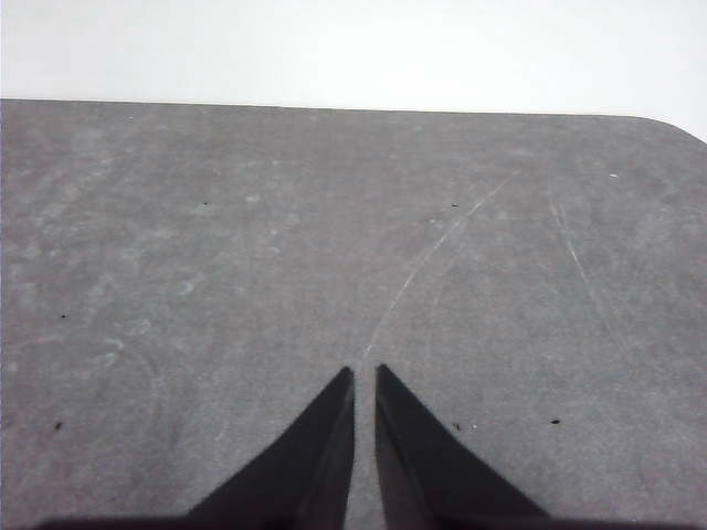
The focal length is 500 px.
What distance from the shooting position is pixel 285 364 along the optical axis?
287 millimetres

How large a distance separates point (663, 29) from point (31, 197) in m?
0.738

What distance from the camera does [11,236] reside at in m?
0.378

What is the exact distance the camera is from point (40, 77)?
639 mm

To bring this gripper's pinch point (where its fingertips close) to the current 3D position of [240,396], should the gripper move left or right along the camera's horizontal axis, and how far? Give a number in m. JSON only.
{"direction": "left", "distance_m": 0.066}

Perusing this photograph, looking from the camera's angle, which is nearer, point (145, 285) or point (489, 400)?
point (489, 400)

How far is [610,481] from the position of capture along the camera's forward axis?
0.236 m

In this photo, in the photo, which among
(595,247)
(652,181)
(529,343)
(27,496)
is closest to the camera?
(27,496)

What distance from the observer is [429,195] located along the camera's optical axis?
0.480 meters

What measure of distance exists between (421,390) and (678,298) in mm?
220

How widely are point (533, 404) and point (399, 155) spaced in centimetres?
35.7

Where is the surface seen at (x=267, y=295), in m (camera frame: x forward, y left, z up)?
(0.339, 0.064, -0.022)

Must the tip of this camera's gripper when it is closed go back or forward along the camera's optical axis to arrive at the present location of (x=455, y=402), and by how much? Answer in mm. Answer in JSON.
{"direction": "forward", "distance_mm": 148}

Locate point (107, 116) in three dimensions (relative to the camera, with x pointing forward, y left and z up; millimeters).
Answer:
(609, 310, 179)

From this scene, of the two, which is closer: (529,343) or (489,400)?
(489,400)

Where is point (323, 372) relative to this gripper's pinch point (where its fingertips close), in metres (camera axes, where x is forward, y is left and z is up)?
(0.160, 0.023, -0.033)

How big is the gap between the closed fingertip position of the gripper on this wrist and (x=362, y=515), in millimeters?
122

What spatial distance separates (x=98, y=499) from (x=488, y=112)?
0.642m

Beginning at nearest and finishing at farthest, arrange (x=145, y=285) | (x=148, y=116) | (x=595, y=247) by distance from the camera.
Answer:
(x=145, y=285), (x=595, y=247), (x=148, y=116)

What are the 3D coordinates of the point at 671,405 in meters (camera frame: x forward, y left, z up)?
(0.278, -0.171, -0.079)

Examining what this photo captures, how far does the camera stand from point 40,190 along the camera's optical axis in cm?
44.2

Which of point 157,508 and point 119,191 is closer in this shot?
point 157,508

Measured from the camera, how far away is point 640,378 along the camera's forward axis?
0.966ft

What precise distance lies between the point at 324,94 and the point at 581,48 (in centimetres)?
33.8

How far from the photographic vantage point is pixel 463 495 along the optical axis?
0.232 ft

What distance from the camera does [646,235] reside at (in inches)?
17.30

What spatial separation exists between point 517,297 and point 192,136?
412 millimetres
